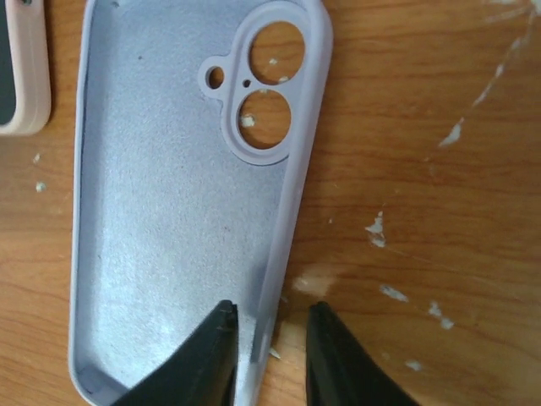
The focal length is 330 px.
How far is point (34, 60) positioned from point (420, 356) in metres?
0.155

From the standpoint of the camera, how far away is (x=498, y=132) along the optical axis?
7.4 centimetres

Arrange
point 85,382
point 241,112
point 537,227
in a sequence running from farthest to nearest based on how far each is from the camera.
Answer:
point 85,382 → point 241,112 → point 537,227

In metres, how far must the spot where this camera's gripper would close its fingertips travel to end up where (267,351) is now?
0.018

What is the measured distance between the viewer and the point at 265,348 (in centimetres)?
10.4

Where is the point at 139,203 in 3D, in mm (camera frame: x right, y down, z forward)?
(-46, 1, 116)

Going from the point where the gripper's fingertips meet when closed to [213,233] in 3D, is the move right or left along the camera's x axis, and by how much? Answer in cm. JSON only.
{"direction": "left", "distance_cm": 2.0}

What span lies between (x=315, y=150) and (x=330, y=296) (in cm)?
4.2

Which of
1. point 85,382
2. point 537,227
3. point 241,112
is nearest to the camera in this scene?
point 537,227

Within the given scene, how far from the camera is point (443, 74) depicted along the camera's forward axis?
0.249ft

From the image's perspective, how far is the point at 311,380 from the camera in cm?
8.9

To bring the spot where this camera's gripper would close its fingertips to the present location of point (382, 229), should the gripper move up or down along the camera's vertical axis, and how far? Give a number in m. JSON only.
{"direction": "up", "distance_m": 0.025}

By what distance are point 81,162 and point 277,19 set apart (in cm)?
8.8

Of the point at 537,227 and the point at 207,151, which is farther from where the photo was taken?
the point at 207,151

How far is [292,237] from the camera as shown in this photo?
9.6 centimetres

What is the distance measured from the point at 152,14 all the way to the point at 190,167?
0.159 feet

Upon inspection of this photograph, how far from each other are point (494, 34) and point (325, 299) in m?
0.077

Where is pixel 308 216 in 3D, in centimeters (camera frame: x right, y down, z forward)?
(1.1, 0.4, 9.4)

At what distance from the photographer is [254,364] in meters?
0.105

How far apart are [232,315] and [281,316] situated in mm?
23

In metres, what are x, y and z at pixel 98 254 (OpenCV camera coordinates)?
(-0.066, 0.020, 0.127)

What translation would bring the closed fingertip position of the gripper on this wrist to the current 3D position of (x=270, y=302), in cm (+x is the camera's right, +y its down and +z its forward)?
(-0.2, -0.2, 0.4)

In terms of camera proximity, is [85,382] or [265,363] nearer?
[265,363]

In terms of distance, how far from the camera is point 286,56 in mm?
89

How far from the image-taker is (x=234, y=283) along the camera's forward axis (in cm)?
10.6

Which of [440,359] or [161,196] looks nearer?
[440,359]

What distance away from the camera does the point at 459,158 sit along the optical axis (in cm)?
7.8
